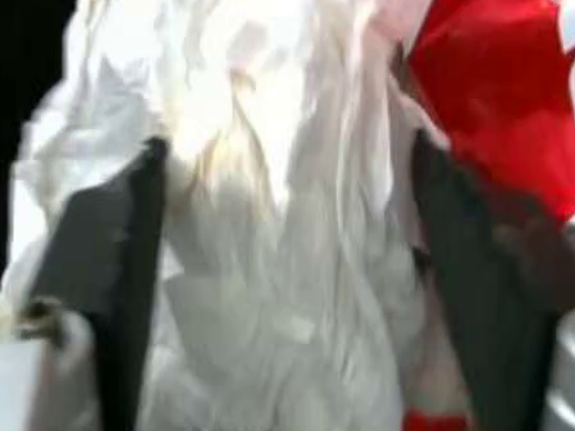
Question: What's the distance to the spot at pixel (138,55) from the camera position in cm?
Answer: 12.3 cm

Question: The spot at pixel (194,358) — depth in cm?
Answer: 12.2 cm

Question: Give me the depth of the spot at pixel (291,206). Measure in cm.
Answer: 11.6 cm

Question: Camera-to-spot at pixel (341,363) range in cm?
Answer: 12.1 cm

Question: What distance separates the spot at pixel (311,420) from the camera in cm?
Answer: 12.3 cm

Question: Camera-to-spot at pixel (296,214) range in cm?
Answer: 11.6 cm

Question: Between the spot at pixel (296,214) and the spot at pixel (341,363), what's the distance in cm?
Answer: 2.4 cm

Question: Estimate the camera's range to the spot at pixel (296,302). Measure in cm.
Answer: 11.9 cm

